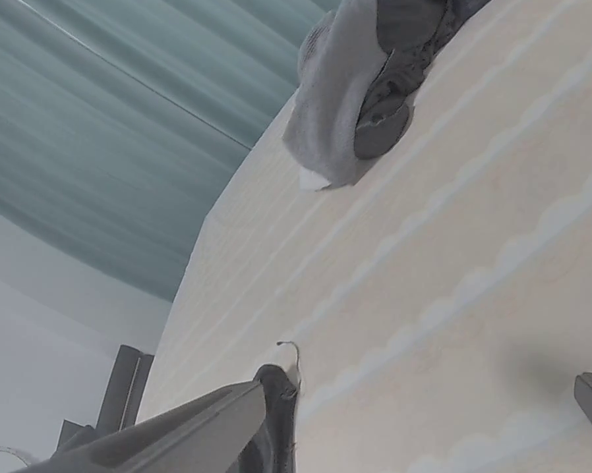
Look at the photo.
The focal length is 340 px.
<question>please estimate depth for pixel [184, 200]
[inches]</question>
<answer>85in</answer>
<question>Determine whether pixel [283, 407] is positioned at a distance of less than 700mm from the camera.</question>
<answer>Yes</answer>
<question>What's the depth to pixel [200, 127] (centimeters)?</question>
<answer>178cm</answer>
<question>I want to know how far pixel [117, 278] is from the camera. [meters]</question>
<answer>2.74m</answer>
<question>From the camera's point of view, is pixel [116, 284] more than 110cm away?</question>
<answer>Yes</answer>
